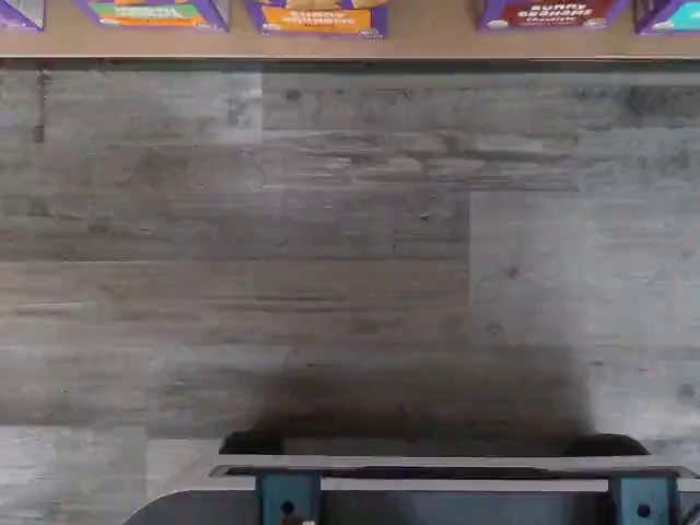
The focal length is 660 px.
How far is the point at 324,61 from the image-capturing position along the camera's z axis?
0.790 m

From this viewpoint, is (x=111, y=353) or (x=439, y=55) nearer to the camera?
(x=439, y=55)

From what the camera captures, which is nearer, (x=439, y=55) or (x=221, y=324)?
(x=439, y=55)

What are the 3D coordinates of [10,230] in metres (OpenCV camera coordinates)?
(-0.422, -0.053, 0.803)

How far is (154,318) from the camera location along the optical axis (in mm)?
800

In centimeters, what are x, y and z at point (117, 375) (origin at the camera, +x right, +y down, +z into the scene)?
(-29.2, 12.2, 80.1)

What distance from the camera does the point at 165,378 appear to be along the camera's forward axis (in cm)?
80.0

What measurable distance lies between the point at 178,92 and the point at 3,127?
216 millimetres

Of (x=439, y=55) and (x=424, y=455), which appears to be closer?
(x=439, y=55)

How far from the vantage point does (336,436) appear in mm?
795

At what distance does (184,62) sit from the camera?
2.607 ft

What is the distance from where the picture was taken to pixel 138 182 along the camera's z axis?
799 millimetres

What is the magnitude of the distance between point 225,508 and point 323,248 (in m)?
0.384

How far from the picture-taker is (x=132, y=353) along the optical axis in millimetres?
801

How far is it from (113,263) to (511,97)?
1.695ft

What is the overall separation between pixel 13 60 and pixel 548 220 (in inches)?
26.35

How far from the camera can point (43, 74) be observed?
2.622 ft

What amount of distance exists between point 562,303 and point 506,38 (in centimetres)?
30.9

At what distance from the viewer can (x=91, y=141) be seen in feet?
2.622

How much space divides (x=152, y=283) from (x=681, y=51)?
2.148ft

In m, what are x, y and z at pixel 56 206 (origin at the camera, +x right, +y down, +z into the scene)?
(-0.366, -0.082, 0.801)
